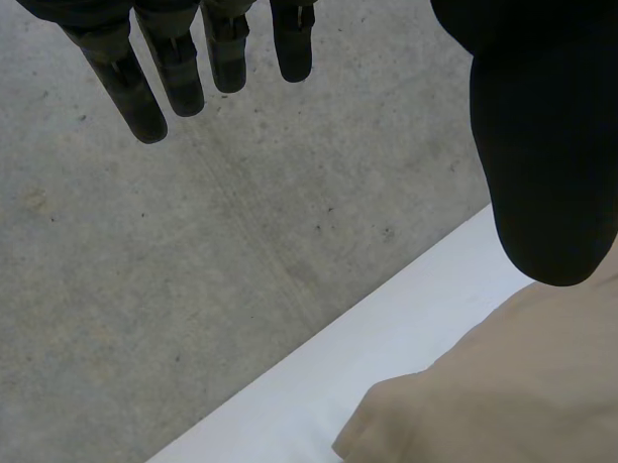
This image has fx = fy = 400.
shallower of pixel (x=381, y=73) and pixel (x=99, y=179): pixel (x=99, y=179)
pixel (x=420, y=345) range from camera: 0.44 meters
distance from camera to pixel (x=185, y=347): 0.61 meters
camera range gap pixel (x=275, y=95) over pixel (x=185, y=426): 0.09 meters
